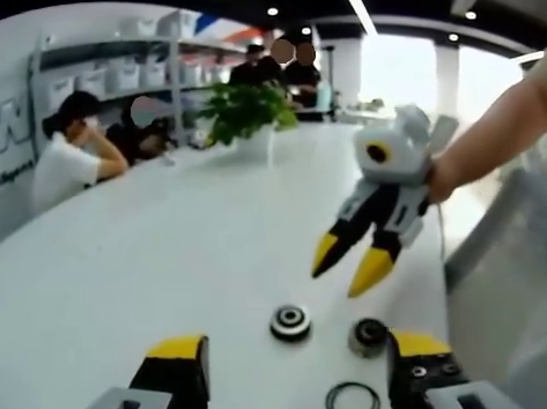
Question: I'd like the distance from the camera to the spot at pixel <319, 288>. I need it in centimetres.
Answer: The depth is 29.4 cm.

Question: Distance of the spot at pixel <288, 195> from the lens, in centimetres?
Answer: 57.4 cm, roughly.

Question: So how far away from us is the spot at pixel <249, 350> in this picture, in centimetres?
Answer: It's 21.8 cm away.

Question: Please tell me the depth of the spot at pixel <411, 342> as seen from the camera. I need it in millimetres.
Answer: Its depth is about 82 mm.

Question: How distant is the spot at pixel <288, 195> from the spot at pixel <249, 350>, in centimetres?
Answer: My estimate is 39.9 cm.

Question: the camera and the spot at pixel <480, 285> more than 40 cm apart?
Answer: no

